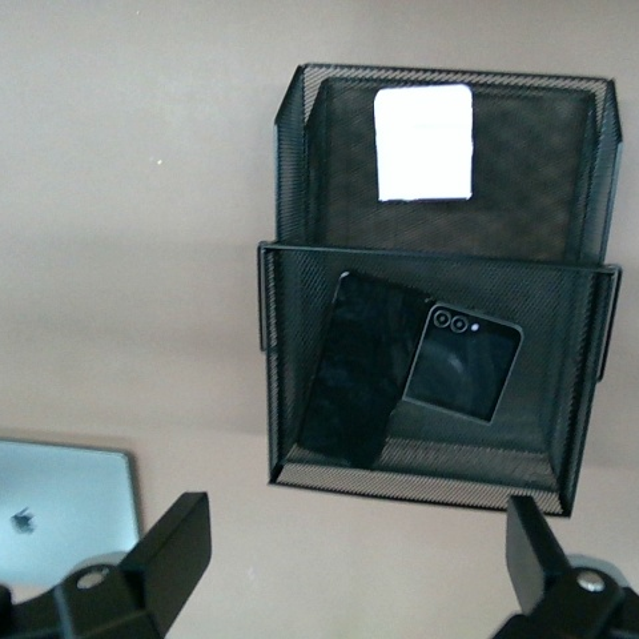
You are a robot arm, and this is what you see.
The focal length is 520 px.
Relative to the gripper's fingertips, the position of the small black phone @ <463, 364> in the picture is higher.
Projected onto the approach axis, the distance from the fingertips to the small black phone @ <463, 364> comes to 22.8 cm.
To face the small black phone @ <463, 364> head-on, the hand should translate 6.3 cm to the right and 0.1 cm up.
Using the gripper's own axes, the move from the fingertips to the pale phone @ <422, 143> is 3.3 cm to the right, 17.0 cm up and 25.6 cm forward.
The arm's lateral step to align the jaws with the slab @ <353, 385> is 2.2 cm to the left.
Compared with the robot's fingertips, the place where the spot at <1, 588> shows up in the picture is lower.
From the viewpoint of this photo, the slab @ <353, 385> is 41.0 cm away.
